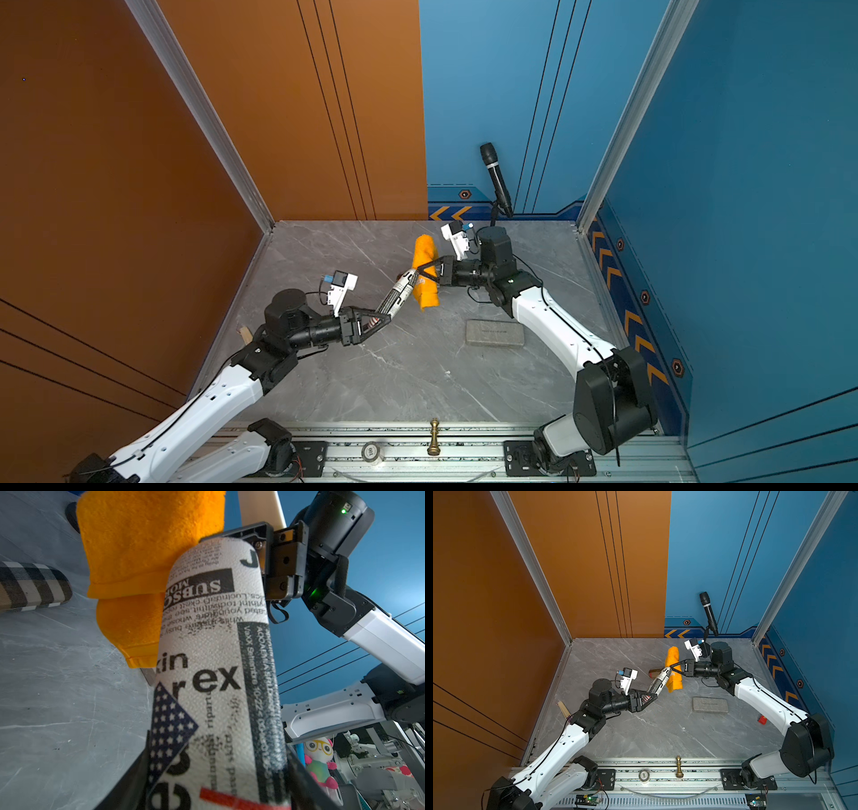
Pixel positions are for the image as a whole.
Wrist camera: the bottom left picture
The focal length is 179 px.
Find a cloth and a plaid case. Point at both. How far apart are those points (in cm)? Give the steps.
Cloth: at (139, 546), depth ≈ 13.6 cm
Plaid case: at (18, 585), depth ≈ 24.2 cm
Gap in the image plane ≈ 21.1 cm
Depth gap = 24.2 − 13.6 = 10.6 cm
Straight-line distance = √(gap in the image plane² + depth gap²) = √(21.1² + 10.6²) = 23.6 cm
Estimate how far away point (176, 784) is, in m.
0.065
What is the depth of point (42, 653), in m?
0.258
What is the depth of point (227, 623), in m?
0.087
